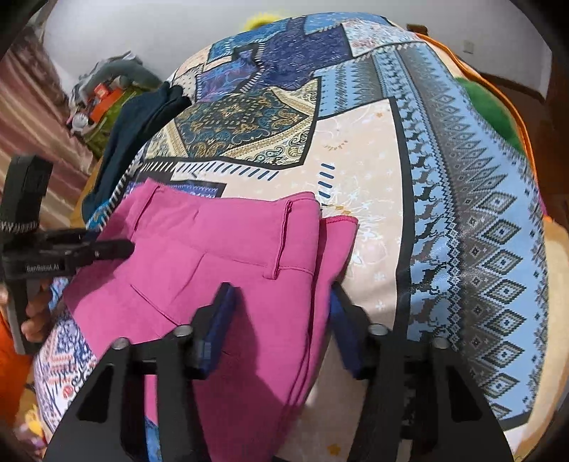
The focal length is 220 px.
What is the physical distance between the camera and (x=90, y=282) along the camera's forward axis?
15.5cm

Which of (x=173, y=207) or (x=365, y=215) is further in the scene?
(x=173, y=207)

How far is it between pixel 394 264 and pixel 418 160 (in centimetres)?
9.4

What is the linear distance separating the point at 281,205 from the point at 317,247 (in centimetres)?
3.6

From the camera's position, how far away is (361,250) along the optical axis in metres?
0.113

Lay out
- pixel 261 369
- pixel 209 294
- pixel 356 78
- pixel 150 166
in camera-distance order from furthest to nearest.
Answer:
pixel 150 166
pixel 356 78
pixel 209 294
pixel 261 369

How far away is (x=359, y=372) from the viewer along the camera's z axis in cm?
6.1

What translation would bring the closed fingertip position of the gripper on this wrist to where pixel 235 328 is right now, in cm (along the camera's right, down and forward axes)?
(-2.3, 1.2, -2.3)

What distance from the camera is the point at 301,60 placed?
0.313 metres

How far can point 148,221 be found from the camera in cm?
17.8

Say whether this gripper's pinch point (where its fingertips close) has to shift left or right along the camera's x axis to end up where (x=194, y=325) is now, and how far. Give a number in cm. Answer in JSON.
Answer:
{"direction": "left", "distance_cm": 3.6}

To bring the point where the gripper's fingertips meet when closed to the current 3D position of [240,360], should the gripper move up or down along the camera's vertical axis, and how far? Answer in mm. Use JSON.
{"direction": "down", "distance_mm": 26}

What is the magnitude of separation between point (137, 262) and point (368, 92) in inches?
11.58

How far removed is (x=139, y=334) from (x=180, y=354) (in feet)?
0.287

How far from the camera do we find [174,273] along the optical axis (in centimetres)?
13.9

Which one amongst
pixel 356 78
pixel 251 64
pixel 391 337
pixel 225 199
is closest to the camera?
pixel 391 337

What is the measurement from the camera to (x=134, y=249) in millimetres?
170

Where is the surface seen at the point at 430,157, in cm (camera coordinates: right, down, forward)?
(11.7, -5.9, 13.1)

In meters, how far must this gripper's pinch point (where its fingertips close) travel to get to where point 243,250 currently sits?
0.035

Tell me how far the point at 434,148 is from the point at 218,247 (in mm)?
180

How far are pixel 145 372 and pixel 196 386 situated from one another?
0.118ft

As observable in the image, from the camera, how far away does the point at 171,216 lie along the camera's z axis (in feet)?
0.561

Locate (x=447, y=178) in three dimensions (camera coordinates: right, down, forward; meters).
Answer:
(0.116, -0.039, 0.114)

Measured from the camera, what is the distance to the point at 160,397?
0.042 meters

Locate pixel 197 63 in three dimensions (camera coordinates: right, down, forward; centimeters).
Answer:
(-23.5, -50.4, 46.5)

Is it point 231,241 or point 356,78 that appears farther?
point 356,78

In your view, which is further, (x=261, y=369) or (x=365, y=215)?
(x=365, y=215)
